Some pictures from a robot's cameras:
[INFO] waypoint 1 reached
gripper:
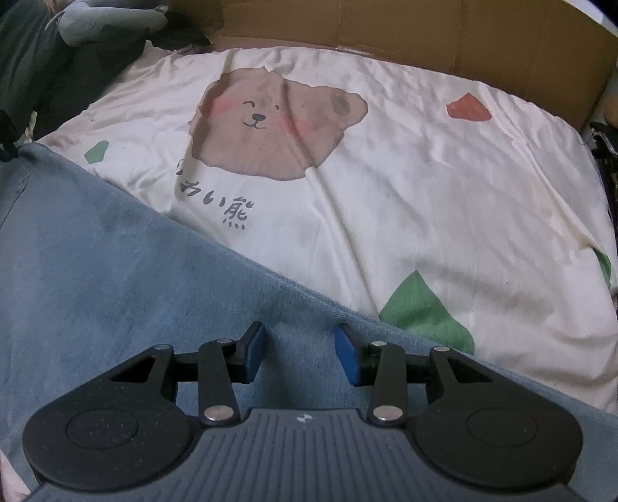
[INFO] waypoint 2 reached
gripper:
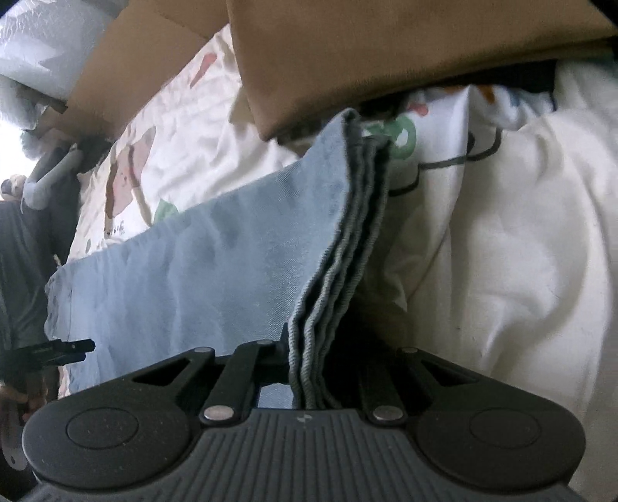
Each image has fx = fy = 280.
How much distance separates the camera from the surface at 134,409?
approximately 51 millimeters
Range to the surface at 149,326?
approximately 270 millimeters
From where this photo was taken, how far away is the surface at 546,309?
approximately 92 millimeters
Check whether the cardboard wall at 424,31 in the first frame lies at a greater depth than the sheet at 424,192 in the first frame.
yes
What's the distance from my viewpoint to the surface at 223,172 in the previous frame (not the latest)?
approximately 227 millimeters
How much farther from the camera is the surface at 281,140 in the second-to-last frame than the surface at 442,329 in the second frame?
126 millimeters
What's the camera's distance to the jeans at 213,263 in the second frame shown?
approximately 223 millimeters
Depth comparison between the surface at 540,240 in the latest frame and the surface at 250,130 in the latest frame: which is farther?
the surface at 250,130 in the latest frame
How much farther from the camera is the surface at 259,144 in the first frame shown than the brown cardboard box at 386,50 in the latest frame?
119 millimeters
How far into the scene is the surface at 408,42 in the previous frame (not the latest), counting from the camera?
approximately 335 millimeters
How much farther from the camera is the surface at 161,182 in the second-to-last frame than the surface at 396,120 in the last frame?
70 millimeters
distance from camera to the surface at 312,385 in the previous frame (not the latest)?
approximately 140 millimeters
